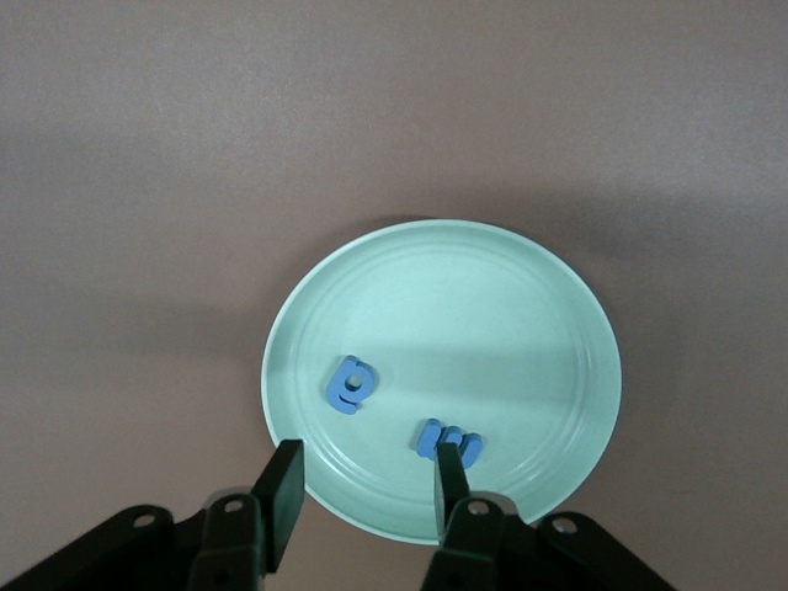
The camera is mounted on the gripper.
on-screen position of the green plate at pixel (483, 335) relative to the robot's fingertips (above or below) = above
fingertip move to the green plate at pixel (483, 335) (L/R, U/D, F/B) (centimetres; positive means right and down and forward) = (6.0, -3.2, 11.9)
